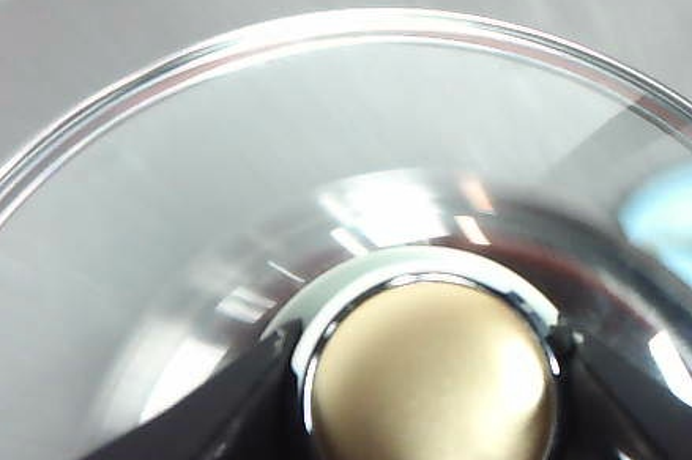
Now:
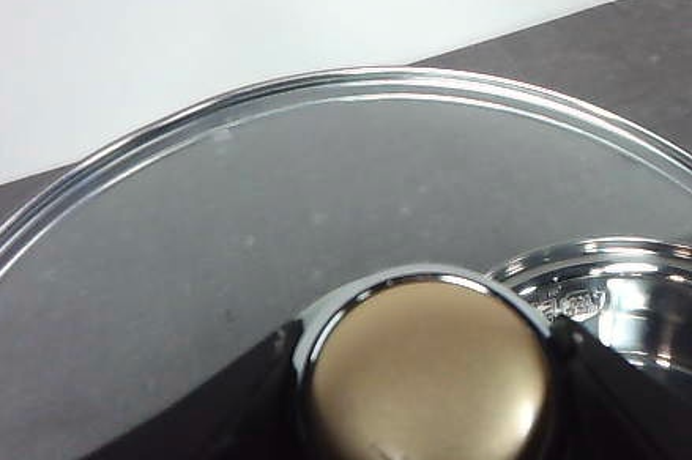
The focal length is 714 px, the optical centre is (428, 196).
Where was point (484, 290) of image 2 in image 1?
moved
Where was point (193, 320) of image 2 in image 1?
out of view
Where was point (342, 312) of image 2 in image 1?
moved
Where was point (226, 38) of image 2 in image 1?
out of view
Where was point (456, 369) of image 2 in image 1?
moved
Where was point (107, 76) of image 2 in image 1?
out of view
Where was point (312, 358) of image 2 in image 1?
moved
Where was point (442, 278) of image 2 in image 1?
moved
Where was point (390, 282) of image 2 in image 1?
moved
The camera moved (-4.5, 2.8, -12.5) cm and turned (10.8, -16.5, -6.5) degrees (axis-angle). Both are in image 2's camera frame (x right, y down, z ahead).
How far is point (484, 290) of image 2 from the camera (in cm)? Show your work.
Same point in image 1: it moved, so can't triangulate
Depth: about 11.5 cm
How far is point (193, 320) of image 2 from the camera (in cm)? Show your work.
Same point in image 1: out of view, so can't triangulate
Depth: about 19.2 cm
